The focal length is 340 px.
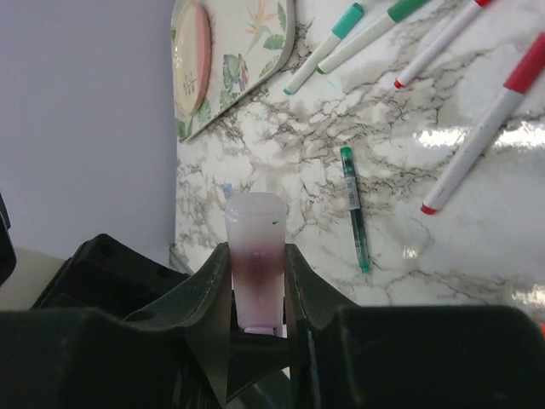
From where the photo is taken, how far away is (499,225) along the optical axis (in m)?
0.21

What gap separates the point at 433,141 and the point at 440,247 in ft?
0.25

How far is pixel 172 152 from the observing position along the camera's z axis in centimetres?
83.3

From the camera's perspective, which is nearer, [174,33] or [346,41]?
[346,41]

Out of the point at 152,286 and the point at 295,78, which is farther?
the point at 295,78

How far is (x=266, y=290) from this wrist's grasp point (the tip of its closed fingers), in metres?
0.02

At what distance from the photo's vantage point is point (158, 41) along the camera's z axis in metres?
0.77

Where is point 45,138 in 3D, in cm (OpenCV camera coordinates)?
(-48.2, -14.2, 69.5)

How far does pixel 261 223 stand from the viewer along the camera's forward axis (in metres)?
0.13

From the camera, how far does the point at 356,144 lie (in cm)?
30.7

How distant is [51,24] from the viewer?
2.171 feet

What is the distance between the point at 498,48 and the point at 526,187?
3.41 inches

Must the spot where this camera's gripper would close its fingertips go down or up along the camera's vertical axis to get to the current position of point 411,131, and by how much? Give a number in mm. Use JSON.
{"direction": "up", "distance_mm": 77}

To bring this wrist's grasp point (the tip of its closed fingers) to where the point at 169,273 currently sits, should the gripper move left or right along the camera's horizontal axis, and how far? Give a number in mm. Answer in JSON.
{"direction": "left", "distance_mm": 55}

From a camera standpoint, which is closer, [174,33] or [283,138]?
[283,138]

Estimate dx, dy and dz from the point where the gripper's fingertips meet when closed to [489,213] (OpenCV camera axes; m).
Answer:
(0.143, -0.015, 0.062)

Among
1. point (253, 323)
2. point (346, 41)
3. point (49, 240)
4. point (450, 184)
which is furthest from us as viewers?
point (49, 240)

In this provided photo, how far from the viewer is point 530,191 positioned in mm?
191

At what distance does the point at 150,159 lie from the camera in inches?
31.91

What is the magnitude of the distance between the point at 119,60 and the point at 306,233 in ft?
2.07

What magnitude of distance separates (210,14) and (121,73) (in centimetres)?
28.8

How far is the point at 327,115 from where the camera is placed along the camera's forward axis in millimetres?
339

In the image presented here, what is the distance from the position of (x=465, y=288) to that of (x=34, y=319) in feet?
0.82

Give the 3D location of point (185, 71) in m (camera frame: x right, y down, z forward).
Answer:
(-0.185, -0.278, 0.686)

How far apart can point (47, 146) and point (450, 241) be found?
2.551 feet

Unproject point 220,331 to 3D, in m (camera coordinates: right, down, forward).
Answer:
(-0.016, 0.038, 0.100)

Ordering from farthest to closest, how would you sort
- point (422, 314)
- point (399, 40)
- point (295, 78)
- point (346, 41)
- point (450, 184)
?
1. point (295, 78)
2. point (346, 41)
3. point (399, 40)
4. point (450, 184)
5. point (422, 314)
